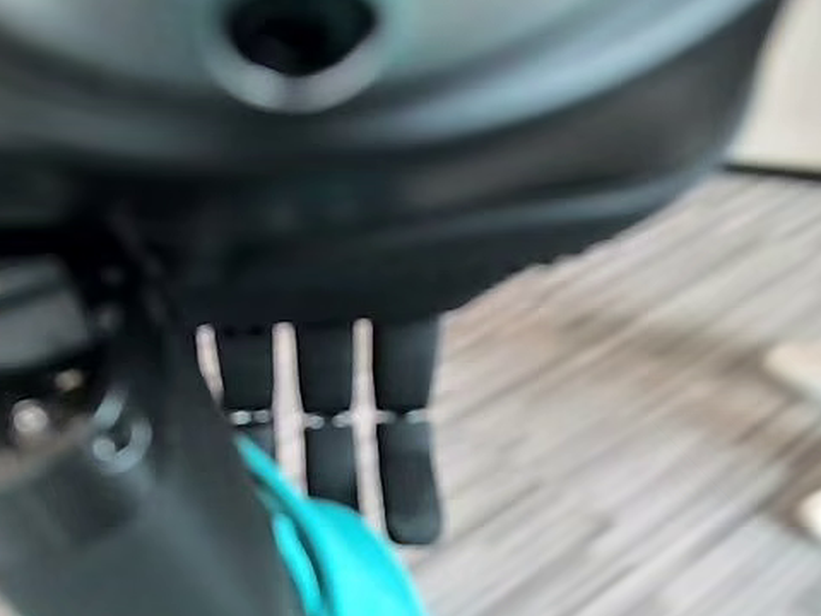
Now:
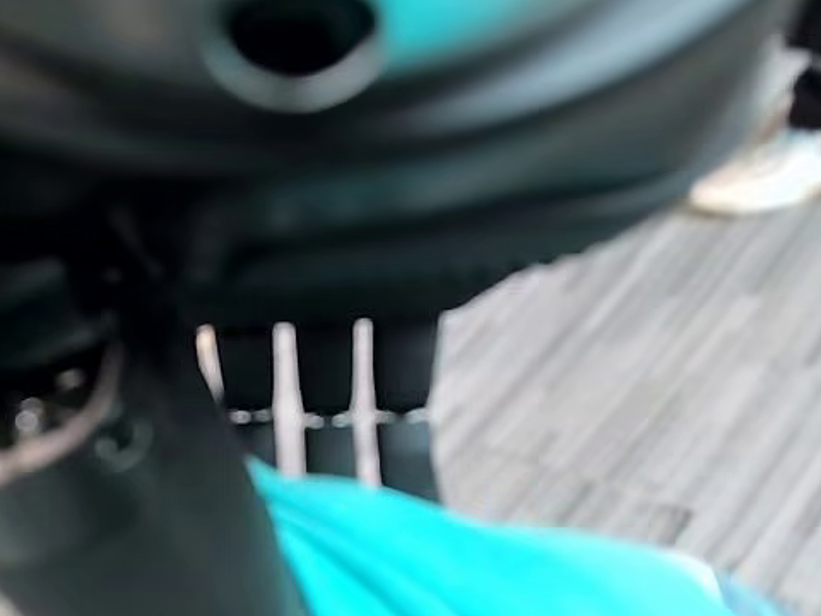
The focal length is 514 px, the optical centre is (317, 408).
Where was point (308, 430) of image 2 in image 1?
moved
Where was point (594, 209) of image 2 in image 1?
on the gripper
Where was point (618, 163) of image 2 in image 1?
on the gripper
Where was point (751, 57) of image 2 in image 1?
on the gripper
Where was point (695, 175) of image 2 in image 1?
on the gripper
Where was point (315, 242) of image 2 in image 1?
on the gripper
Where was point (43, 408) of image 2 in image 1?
on the gripper
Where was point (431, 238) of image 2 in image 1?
on the gripper
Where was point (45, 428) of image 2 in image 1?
on the gripper
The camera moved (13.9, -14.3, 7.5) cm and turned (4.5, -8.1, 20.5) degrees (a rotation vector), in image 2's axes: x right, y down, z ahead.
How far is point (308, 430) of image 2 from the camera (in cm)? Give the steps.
In image 1: it moved, so can't triangulate
Estimated depth ≈ 13.7 cm
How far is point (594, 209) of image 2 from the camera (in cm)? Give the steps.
In image 1: it moves with the camera, so can't triangulate
Estimated depth ≈ 6.3 cm
